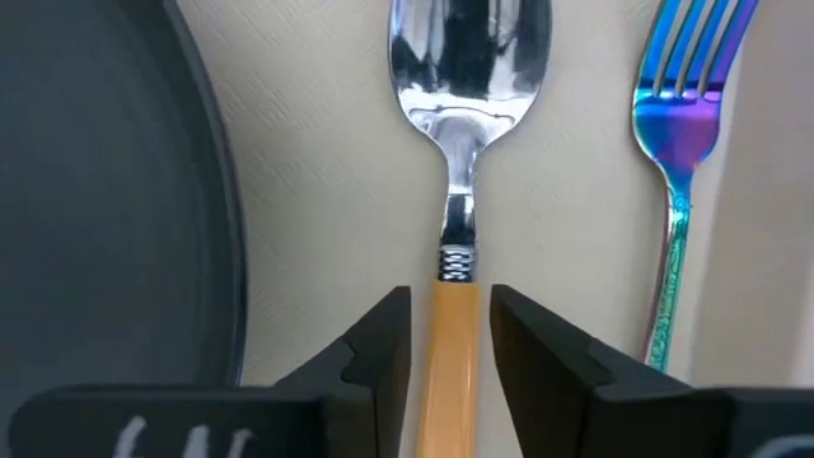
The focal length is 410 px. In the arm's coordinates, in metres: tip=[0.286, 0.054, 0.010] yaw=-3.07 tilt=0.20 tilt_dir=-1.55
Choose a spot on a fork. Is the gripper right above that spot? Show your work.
Fork: at (678, 166)
Spot straight below the gripper: (443, 291)
Gap right in the picture ≈ 0.067 m
Gap up in the picture ≈ 0.035 m
Picture right, in the arm's axes = (cos(yaw), sin(yaw)) = (cos(-3.07), sin(-3.07)) = (-0.997, -0.072)
Picture up, in the arm's axes = (-sin(yaw), cos(yaw)) = (0.072, -0.997)
Move = gap right × picture right + gap up × picture up = 0.067 × (-0.997, -0.072) + 0.035 × (0.072, -0.997) = (-0.064, -0.040) m
New position = tip + move = (0.286, 0.054) + (-0.064, -0.040) = (0.222, 0.014) m
Length of the move = √((-0.064)² + (-0.040)²) = 0.075 m
Lined up (within 0.02 m)? 0.075 ≥ 0.02, so no
